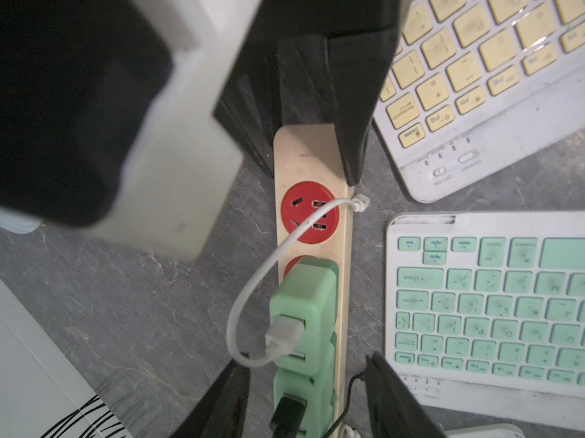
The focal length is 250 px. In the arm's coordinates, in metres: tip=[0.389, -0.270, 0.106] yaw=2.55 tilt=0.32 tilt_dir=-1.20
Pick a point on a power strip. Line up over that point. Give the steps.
Power strip: at (306, 149)
Going straight down, the gripper lands at: (320, 329)
Offset right in the picture ≈ -0.020 m
Offset up in the picture ≈ 0.072 m
Picture right, in the arm's axes = (cos(yaw), sin(yaw)) = (cos(2.55), sin(2.55)) = (-0.830, 0.558)
Picture up, in the arm's axes = (-sin(yaw), cos(yaw)) = (-0.558, -0.830)
Move = offset right · picture right + offset up · picture up = -0.020 · (-0.830, 0.558) + 0.072 · (-0.558, -0.830) = (-0.024, -0.071) m
Target = tip + move = (0.389, -0.270) + (-0.024, -0.071) = (0.365, -0.341) m
Distance to move = √((-0.024)² + (-0.071)²) = 0.075 m
Lined up before moving (within 0.02 m)? 0.075 ≥ 0.02, so no
